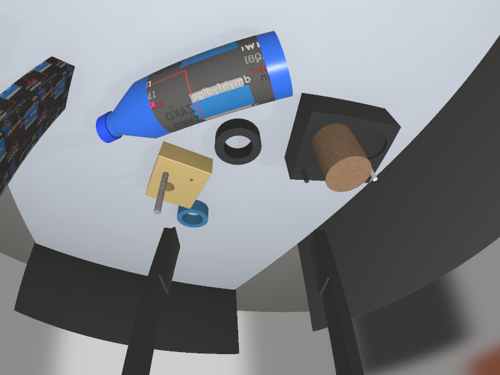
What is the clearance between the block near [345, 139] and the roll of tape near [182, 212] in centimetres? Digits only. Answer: 14.0
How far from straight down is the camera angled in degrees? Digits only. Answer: 48
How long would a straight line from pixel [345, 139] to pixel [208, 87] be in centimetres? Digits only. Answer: 12.4
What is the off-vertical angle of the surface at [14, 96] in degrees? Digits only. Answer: 0
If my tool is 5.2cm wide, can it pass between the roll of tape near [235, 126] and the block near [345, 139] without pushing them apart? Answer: no
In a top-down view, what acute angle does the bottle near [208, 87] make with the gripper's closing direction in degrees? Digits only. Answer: 18
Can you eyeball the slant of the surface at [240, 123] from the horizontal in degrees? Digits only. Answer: 90
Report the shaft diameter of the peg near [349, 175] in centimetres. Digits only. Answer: 4.5
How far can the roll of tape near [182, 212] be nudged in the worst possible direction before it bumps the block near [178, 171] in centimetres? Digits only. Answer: 1.1
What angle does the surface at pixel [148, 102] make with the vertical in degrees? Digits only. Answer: 59
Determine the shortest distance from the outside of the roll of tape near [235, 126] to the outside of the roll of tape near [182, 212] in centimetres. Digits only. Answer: 10.1
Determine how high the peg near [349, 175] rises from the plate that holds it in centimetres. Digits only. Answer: 4.9
